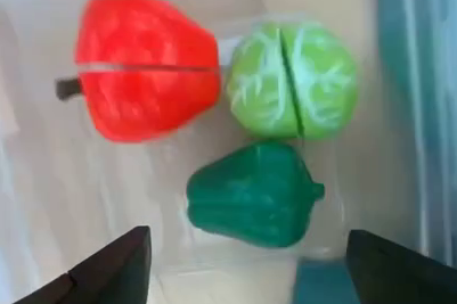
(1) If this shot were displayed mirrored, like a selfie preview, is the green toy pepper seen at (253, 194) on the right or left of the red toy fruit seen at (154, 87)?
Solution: left
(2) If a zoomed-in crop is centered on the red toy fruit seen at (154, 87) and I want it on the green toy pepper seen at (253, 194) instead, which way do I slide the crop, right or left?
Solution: right
